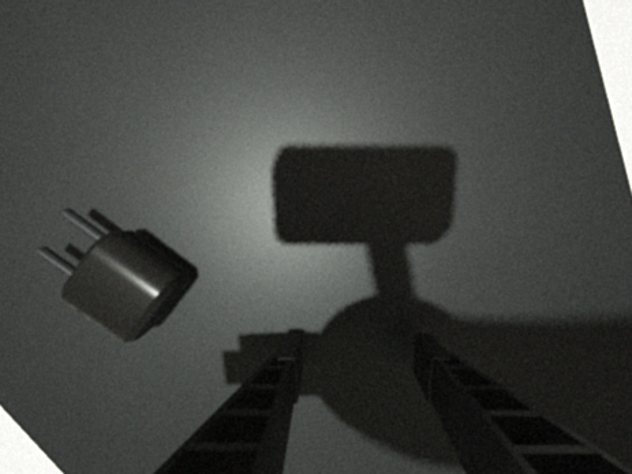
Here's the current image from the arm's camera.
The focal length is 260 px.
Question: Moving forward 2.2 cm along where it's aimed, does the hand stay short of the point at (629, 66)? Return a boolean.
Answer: false

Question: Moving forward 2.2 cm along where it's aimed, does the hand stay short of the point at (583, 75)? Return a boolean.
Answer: false

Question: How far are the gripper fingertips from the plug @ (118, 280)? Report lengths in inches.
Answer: That's about 3.9 in.

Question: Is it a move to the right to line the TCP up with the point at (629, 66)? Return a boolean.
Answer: true

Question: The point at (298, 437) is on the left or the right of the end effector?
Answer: I'm going with left.

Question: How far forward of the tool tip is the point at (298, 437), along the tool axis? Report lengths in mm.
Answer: I'd say 6 mm.

